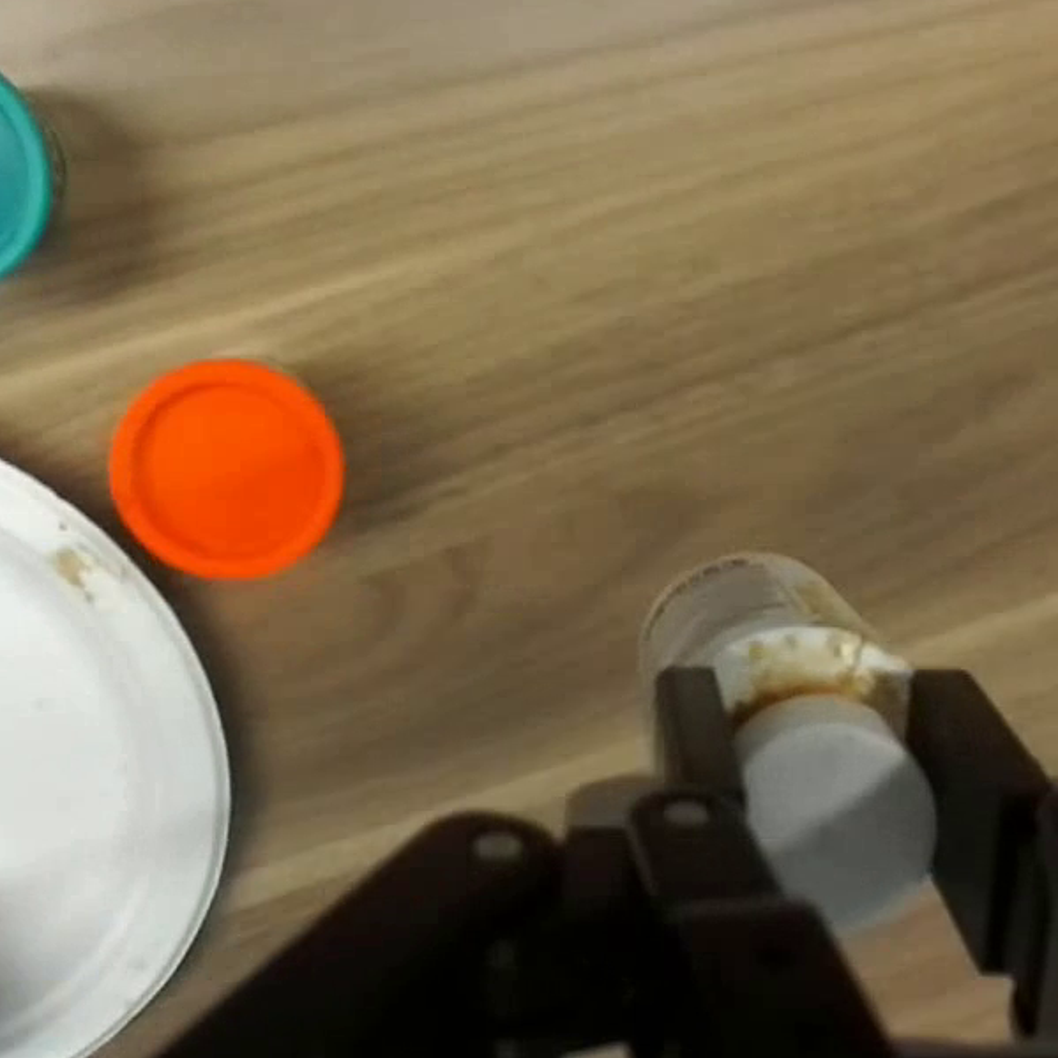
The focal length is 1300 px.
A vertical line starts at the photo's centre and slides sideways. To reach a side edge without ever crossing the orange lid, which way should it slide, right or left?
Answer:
Right
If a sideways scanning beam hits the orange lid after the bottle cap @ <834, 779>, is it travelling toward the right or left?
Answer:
Left
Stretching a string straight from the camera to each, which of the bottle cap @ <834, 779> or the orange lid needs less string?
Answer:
The bottle cap
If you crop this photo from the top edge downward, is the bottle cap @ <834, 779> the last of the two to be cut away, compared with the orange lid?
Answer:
Yes
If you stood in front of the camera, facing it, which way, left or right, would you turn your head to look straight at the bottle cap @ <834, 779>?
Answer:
Left
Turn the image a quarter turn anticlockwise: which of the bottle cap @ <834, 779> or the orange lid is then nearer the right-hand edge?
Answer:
The bottle cap
